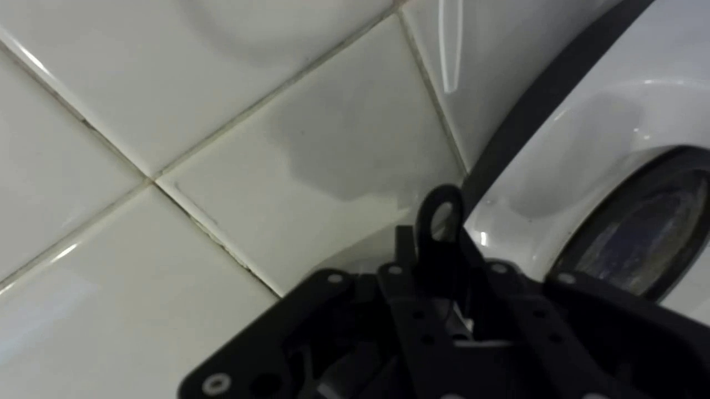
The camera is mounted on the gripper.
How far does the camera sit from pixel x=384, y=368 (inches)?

Roughly 3.6 inches.

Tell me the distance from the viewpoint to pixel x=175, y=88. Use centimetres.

Roughly 13.8 centimetres.

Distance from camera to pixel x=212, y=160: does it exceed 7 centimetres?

Yes.

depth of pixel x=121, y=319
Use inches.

Roughly 6.8 inches.

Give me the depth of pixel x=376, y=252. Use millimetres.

Roughly 207 millimetres.

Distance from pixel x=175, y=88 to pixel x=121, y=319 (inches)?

Roughly 4.1 inches.

